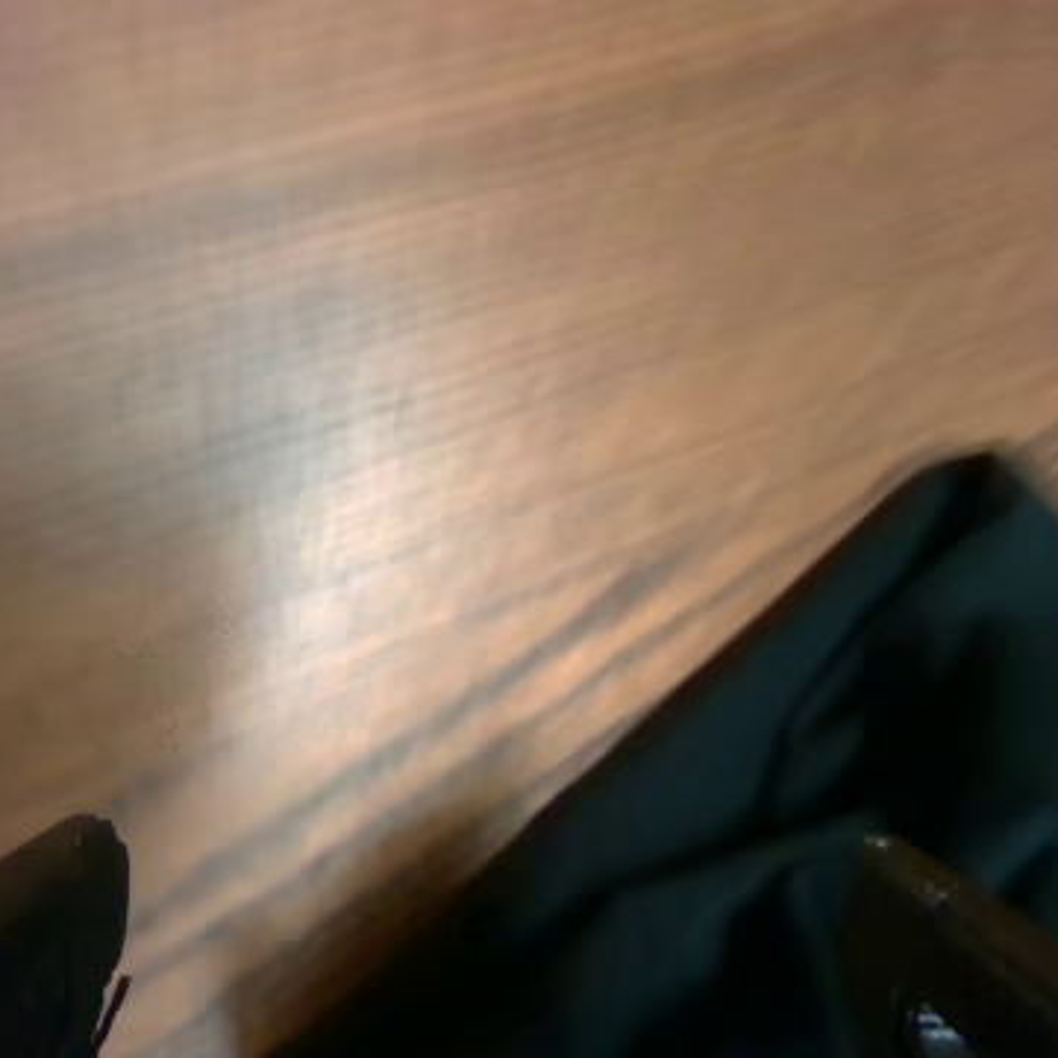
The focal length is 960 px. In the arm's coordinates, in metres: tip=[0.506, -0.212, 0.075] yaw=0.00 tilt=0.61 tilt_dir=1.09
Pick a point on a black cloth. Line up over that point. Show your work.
Black cloth: at (953, 703)
Spot straight below the gripper: (349, 755)
Error right in the picture ≈ 0.127 m
Error up in the picture ≈ 0.006 m
Picture right, in the arm's axes = (cos(yaw), sin(yaw)) = (cos(0.00), sin(0.00)) = (1.000, 0.000)
Picture up, in the arm's axes = (-sin(yaw), cos(yaw)) = (0.000, 1.000)
Move = error right × picture right + error up × picture up = 0.127 × (1.000, 0.000) + 0.006 × (0.000, 1.000) = (0.127, 0.006) m
New position = tip + move = (0.506, -0.212) + (0.127, 0.006) = (0.633, -0.206) m
Distance to move = √(0.127² + 0.006²) = 0.127 m
Lined up before the move (within 0.02 m)? 0.127 ≥ 0.02, so no
